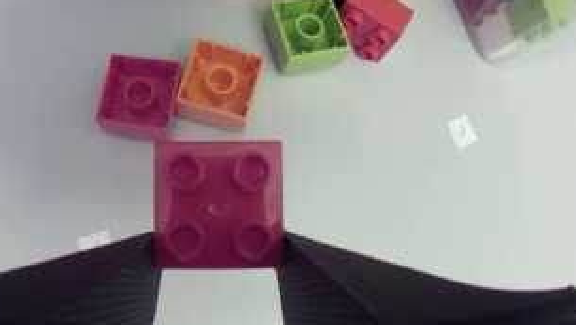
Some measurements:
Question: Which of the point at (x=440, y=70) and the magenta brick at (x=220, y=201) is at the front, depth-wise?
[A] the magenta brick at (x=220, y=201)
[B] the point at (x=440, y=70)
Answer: [A] the magenta brick at (x=220, y=201)

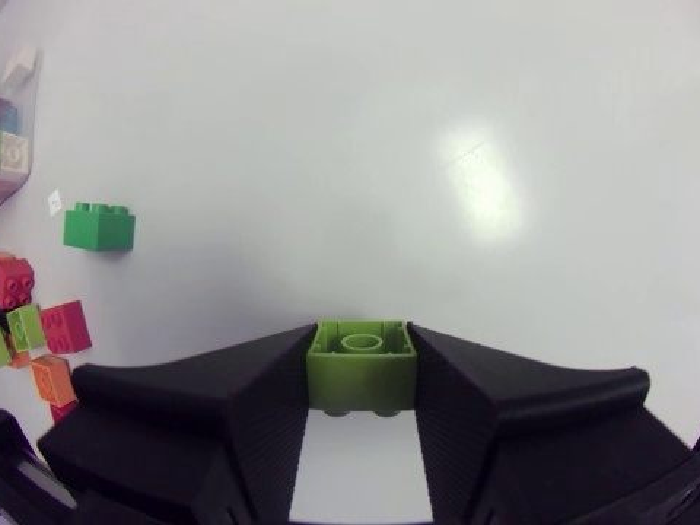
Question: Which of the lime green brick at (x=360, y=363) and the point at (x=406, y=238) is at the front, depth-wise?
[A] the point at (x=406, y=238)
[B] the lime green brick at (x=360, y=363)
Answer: [B] the lime green brick at (x=360, y=363)

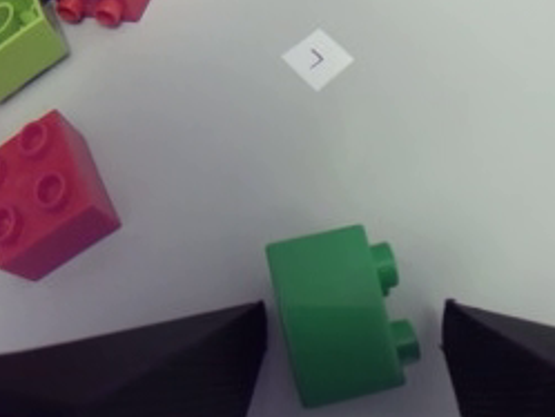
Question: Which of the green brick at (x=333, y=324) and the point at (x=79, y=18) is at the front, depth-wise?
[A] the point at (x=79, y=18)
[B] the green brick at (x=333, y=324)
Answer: [B] the green brick at (x=333, y=324)

